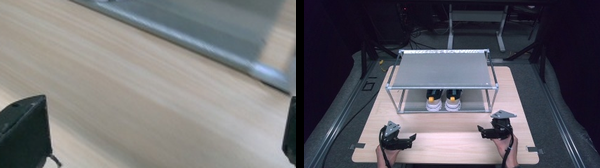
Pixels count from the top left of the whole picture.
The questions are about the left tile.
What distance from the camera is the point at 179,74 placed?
0.21m

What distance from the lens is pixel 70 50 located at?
0.745ft

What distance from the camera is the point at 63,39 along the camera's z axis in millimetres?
234

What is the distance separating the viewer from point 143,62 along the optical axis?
21.9 centimetres

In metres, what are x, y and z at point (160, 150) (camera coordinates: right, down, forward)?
(0.008, 0.045, 0.180)

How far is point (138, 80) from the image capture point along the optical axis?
0.21 meters

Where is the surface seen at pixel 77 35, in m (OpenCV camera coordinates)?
(-0.063, -0.043, 0.236)

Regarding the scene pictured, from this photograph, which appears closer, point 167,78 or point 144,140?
point 144,140

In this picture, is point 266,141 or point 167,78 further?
point 167,78

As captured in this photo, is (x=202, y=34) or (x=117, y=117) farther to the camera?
(x=202, y=34)

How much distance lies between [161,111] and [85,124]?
0.06m

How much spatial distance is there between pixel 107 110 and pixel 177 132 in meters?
0.05

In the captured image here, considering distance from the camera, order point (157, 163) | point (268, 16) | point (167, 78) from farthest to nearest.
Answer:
point (268, 16), point (167, 78), point (157, 163)

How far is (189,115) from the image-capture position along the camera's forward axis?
194 mm

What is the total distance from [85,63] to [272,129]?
15.1 centimetres

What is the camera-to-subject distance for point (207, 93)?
0.20 metres

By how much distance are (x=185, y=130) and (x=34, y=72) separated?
0.428 feet

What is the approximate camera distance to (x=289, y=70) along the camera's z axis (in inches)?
7.60

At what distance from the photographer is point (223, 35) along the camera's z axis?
0.23m

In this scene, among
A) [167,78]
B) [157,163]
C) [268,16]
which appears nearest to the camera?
[157,163]

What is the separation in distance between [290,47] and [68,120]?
0.617 ft

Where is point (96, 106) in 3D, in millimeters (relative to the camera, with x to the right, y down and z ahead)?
(-39, 17, 199)

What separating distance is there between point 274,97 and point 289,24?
7.7 centimetres
